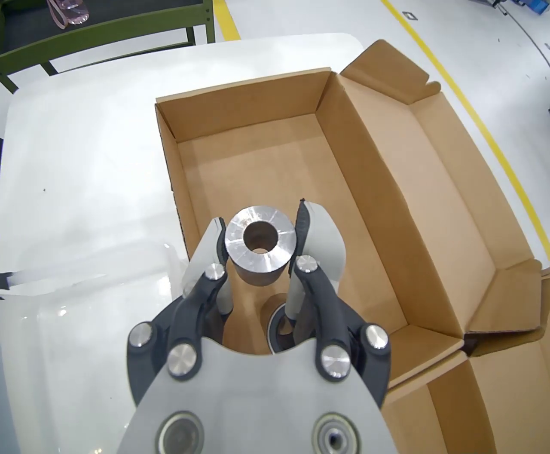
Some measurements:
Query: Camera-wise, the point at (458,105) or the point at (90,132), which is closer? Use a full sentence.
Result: Of the point at (458,105) and the point at (90,132), the lower depth value goes to the point at (90,132).
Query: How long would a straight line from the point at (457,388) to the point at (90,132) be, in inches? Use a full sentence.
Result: In the real scene, the point at (457,388) and the point at (90,132) are separated by 20.5 in, point to point.
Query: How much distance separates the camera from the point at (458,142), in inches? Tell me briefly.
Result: The point at (458,142) is at a depth of 12.3 in.
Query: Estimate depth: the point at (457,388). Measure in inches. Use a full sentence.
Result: In camera coordinates, the point at (457,388) has a depth of 7.0 in.
